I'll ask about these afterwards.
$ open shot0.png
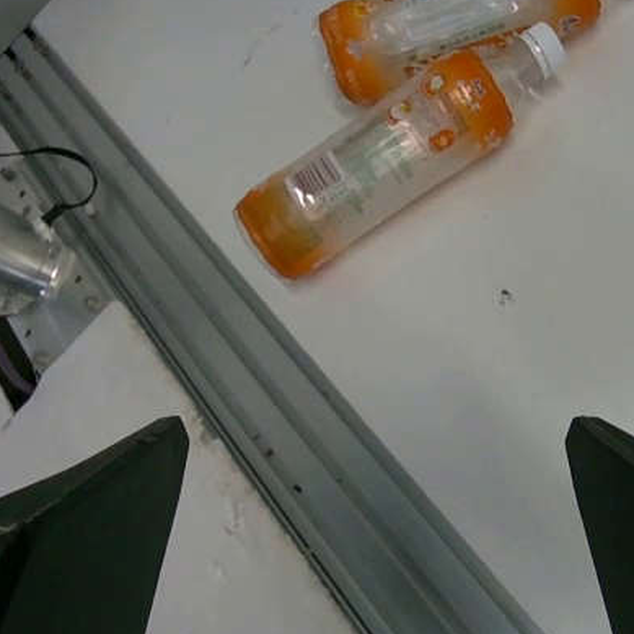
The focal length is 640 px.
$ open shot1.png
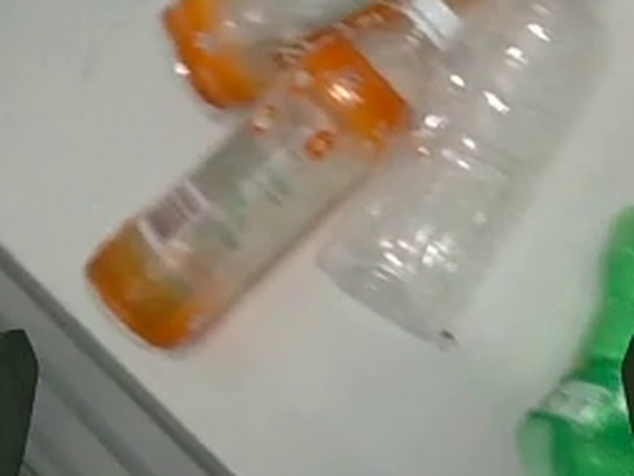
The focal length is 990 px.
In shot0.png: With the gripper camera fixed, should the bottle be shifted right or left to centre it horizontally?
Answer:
left
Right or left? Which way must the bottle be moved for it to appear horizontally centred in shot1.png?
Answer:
right
